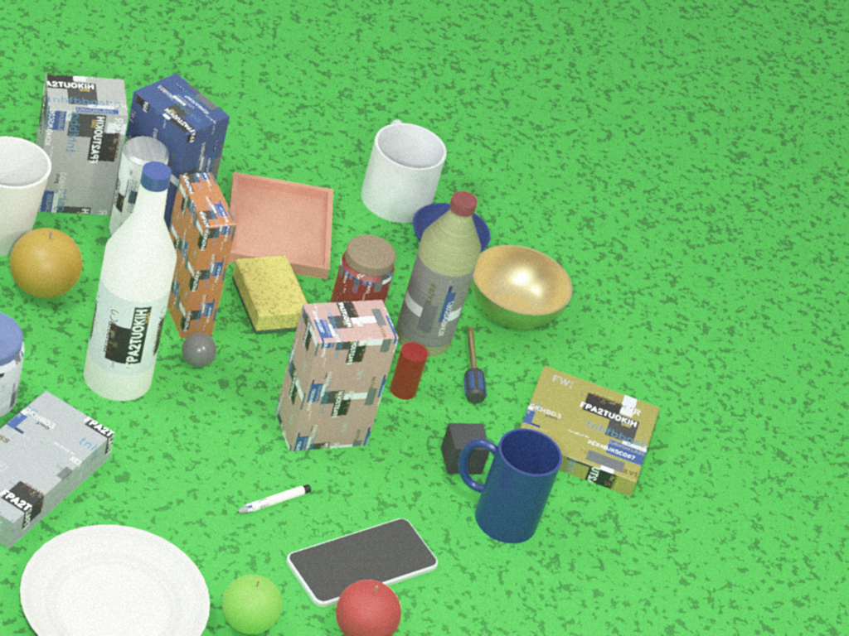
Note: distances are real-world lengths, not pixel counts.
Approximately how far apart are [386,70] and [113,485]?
87.8 centimetres

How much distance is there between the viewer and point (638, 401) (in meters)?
2.76

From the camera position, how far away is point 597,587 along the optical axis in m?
2.56

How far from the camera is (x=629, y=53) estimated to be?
10.925ft

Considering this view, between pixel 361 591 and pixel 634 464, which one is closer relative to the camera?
pixel 361 591

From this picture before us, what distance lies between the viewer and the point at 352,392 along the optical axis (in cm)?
257.1

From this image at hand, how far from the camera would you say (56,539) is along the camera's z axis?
2409 mm

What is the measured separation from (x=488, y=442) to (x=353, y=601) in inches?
10.25

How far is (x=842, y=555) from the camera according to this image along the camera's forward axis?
2683mm

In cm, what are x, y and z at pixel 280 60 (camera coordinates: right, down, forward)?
(-19.1, -34.3, 313.5)

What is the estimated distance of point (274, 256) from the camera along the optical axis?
2.84 m

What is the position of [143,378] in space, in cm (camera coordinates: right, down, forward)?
(-31.0, 6.7, 260.0)

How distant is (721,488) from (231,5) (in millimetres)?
990

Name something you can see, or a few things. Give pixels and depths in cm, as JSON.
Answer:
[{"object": "bottle", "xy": [440, 277], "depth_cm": 269.0}, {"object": "mug", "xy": [402, 171], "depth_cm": 288.8}]

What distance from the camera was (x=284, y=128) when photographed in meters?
3.03

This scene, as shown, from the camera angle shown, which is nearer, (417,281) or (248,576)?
(248,576)

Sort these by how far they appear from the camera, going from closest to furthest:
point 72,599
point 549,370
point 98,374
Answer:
point 72,599 < point 98,374 < point 549,370

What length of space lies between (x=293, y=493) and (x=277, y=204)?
48.9cm
